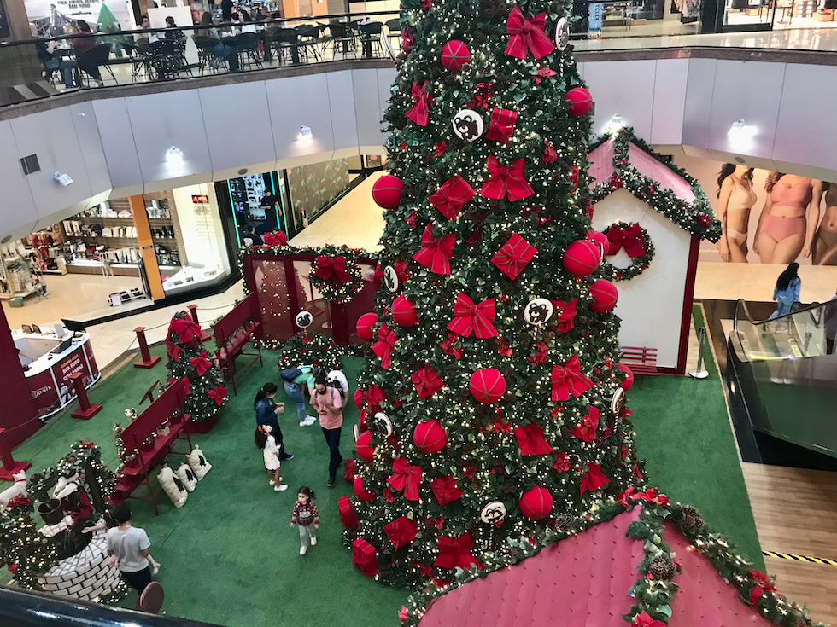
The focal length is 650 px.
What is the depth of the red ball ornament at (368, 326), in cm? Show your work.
Opposite edges: (367, 312), (367, 341)
Real span ≈ 28.8 cm
Span in pixels = 341 - 312 = 29 px
Distance from the camera = focal length * real span / span in pixels = 650 * 28.8 / 29 = 645.5 cm
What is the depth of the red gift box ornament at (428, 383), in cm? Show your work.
Opposite edges: (417, 396), (441, 378)
Real span ≈ 25.6 cm
Span in pixels = sqrt((441 - 417)^2 + (396 - 378)^2) = 30 px
Distance from the camera = focal length * real span / span in pixels = 650 * 25.6 / 30 = 554.7 cm
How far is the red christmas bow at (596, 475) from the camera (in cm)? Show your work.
Opposite edges: (590, 461), (590, 491)
Real span ≈ 27.3 cm
Span in pixels = 491 - 461 = 30 px
Distance from the camera = focal length * real span / span in pixels = 650 * 27.3 / 30 = 591.5 cm
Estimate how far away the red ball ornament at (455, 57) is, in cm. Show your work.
Opposite edges: (455, 39), (455, 70)
Real span ≈ 23.1 cm
Span in pixels = 70 - 39 = 31 px
Distance from the camera = focal length * real span / span in pixels = 650 * 23.1 / 31 = 484.4 cm
